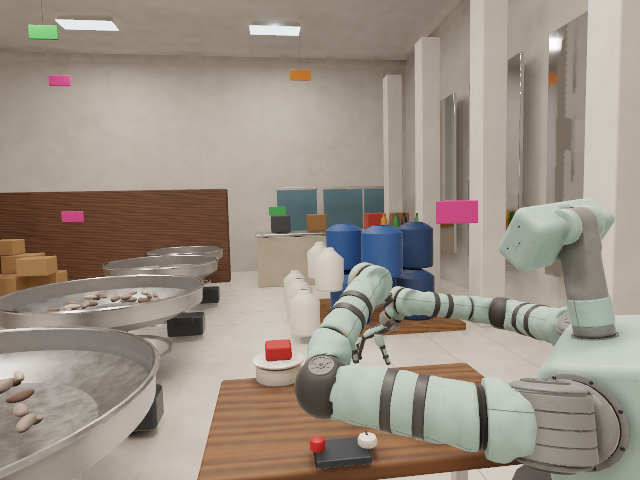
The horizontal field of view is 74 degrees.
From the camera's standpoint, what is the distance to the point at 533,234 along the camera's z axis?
682 millimetres

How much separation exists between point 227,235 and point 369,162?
3729 millimetres

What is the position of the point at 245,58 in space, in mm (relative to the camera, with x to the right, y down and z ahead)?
(-1618, -3942, 9186)

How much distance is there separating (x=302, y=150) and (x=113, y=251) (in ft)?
14.47

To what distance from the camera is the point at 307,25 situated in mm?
7677

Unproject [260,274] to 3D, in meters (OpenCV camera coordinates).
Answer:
(-1.059, 0.614, 7.527)

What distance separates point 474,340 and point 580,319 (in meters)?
3.97

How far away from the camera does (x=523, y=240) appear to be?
70.2 cm

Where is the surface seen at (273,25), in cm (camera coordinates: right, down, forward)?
(-84.0, -387.6, 764.3)

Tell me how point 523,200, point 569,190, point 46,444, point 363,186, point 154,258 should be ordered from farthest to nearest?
point 363,186, point 154,258, point 523,200, point 569,190, point 46,444

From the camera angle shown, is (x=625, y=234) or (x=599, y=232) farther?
(x=625, y=234)

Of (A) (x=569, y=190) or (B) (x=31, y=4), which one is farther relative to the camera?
(B) (x=31, y=4)

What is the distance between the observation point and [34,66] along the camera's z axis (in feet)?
28.43

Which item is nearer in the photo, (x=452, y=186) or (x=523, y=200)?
(x=523, y=200)

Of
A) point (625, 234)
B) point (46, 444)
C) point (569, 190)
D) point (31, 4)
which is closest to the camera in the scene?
point (46, 444)

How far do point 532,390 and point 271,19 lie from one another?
805.4 cm

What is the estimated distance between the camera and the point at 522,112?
5088 mm

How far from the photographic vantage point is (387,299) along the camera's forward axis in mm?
932

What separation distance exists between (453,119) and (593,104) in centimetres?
392.6

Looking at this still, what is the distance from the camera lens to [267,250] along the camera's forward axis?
24.645 ft

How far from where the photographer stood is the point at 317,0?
675.6 centimetres

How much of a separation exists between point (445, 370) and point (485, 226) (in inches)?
139.87

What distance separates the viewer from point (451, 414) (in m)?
0.54
